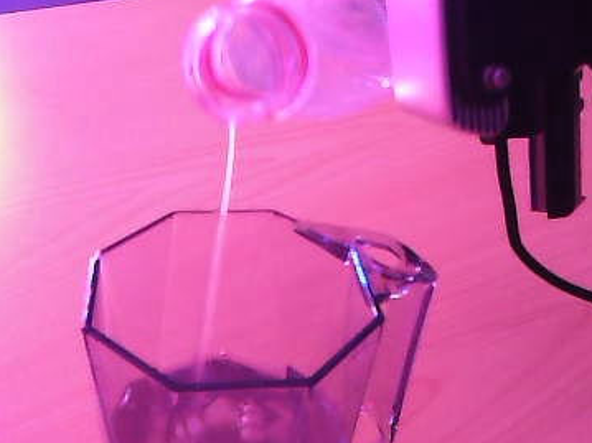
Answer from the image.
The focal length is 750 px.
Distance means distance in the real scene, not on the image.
Calculate the distance from the spot at pixel (x=114, y=23) to the spot at pixel (x=305, y=267).
A string stretched from the spot at pixel (x=114, y=23) to the spot at pixel (x=305, y=267) would measure 53.4 centimeters.
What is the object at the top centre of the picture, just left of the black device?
It is a clear bottle tipped on its side with its open mouth facing left.
200 centimeters: is the spot at pixel (x=114, y=23) farther than that from the camera? (yes/no)
No
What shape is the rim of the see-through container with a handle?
The rim is a polygon with straight sides, roughly an octagon.
Report the depth value at the mug @ (x=248, y=359).
The picture puts the mug @ (x=248, y=359) at a depth of 25.7 centimeters.
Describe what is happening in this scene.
A thin stream of liquid is being poured from a tilted clear bottle into a transparent container with a handle. The container stands on a wood-grain surface, and the whole scene is tinted pink. A black device with a cable is at the upper right.
how far apart the spot at pixel (x=328, y=198) and the mug @ (x=248, y=359)
Going straight from the spot at pixel (x=328, y=198) to the mug @ (x=248, y=359) covers 20.4 centimeters.
